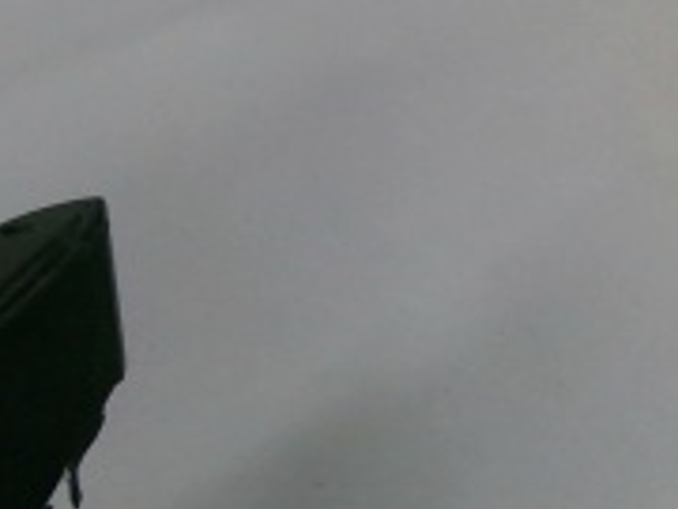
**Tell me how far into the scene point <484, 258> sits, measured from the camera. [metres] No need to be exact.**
0.17 metres.

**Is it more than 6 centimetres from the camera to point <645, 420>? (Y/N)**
Y.

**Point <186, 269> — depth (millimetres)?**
164 millimetres.

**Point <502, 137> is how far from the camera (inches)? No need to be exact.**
7 inches.

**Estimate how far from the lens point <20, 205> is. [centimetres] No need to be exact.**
17 centimetres.

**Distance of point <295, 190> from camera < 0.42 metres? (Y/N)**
Y.

